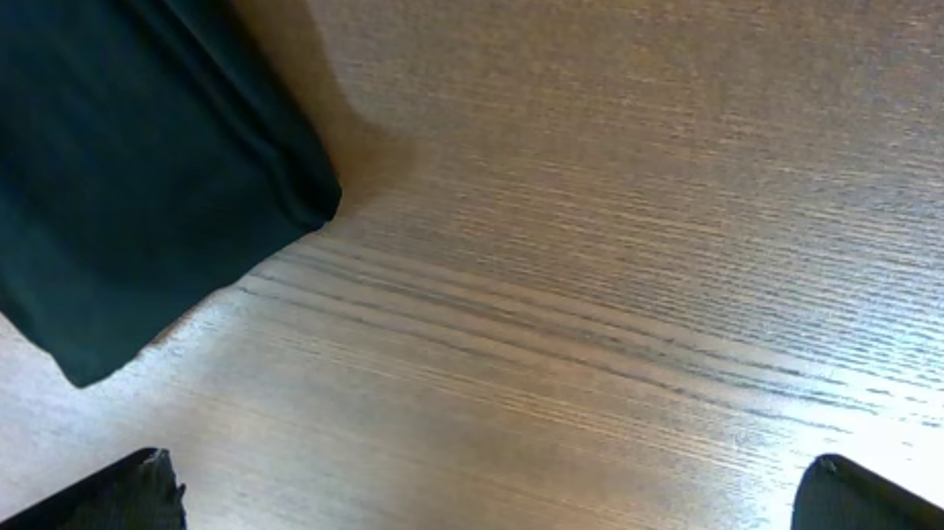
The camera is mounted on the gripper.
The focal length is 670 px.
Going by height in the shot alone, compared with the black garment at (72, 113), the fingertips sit lower.
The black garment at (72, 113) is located 27.9 cm from the end effector's fingertips.
